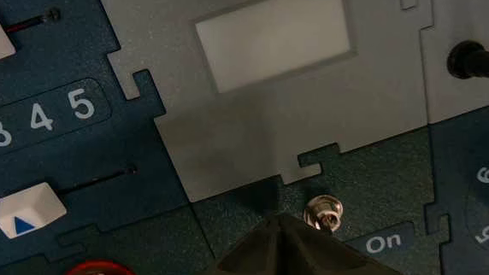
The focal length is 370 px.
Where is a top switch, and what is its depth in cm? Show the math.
Pixel: (324, 213)
Endpoints: (305, 207), (341, 216)
Span in pixels = √((341 − 305)² + (216 − 207)²) = 37 px
True span ≈ 1.5 cm
Distance = focal length × true span ÷ span in pixels = 370 × 1.5 ÷ 37 = 15.0 cm
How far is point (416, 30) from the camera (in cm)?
12.9
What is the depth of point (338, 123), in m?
0.140
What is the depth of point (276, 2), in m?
0.120
